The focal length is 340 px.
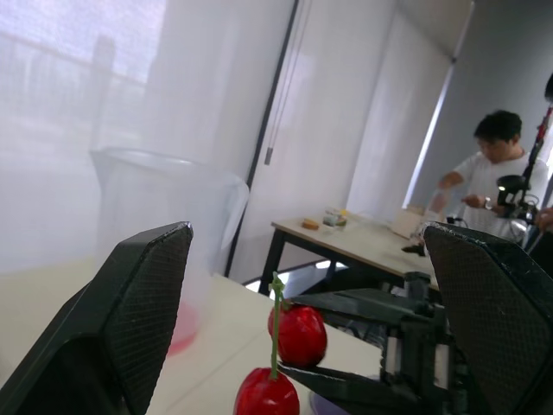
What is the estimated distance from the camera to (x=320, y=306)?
0.15 meters

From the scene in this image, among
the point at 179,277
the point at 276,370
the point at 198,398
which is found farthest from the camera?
the point at 198,398

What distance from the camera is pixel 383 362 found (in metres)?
0.15

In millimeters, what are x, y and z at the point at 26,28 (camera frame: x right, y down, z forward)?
(-457, -336, 610)

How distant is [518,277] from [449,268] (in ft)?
0.08

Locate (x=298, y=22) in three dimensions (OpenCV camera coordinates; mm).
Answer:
(86, -755, 1336)

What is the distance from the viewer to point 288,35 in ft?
4.35

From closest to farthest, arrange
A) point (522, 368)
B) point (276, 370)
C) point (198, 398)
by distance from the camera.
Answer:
point (522, 368) → point (276, 370) → point (198, 398)

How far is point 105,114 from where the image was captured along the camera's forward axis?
79.4 cm

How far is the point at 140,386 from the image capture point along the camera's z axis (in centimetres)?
6.7

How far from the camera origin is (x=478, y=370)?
0.246ft

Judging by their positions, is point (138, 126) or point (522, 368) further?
point (138, 126)

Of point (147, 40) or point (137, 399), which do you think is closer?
point (137, 399)

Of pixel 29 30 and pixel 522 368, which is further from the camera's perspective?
pixel 29 30

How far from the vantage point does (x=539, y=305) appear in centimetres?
5.9

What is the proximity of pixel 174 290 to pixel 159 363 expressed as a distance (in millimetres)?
17

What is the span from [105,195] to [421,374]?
0.42m

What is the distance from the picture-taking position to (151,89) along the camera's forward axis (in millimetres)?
883

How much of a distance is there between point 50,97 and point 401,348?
790mm

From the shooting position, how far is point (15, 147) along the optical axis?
64.7 centimetres

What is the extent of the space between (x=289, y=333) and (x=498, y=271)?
0.09m

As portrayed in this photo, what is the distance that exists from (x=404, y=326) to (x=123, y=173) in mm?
361

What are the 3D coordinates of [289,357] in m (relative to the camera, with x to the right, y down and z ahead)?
(0.005, 0.061, 0.141)
